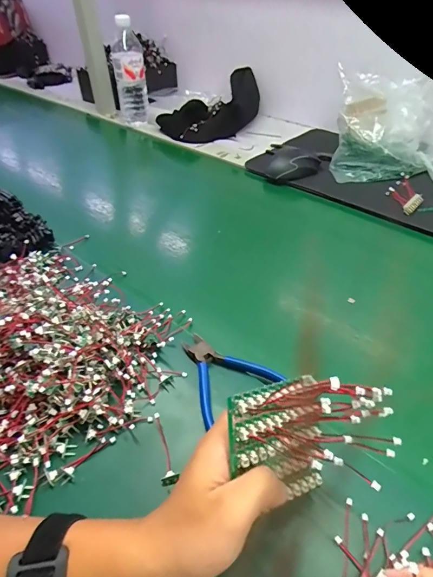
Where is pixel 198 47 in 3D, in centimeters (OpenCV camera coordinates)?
(-6.1, -81.1, 126.3)

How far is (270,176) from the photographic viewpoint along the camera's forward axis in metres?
0.719

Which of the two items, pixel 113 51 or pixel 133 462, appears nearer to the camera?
pixel 133 462

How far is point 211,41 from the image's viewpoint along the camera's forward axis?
1278mm

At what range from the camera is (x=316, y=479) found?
0.916 feet

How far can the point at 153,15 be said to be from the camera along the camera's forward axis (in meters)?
1.193

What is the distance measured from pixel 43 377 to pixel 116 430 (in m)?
0.081

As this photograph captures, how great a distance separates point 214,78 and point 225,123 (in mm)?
521

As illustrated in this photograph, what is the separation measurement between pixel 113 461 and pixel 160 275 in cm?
108.8

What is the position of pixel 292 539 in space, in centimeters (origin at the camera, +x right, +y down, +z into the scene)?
(5.7, 18.7, 28.0)

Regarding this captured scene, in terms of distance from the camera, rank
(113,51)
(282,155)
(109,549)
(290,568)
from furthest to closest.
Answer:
(113,51) → (282,155) → (290,568) → (109,549)

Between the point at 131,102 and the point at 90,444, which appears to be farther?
the point at 131,102

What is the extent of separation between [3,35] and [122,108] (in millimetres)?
1088

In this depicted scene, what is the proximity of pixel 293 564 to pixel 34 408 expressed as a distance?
0.249 meters

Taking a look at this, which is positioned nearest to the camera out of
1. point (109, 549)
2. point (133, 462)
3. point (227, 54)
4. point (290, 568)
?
point (109, 549)

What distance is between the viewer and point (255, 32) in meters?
1.259

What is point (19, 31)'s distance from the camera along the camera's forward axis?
5.435 ft

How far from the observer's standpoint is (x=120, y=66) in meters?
0.893

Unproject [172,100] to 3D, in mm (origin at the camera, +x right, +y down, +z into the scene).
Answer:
(-134, -577, 1150)

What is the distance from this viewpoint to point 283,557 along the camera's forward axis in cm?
27.2

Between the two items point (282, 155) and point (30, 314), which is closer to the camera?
point (30, 314)

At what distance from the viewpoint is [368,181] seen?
0.714 m

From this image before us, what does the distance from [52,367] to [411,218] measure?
0.572m
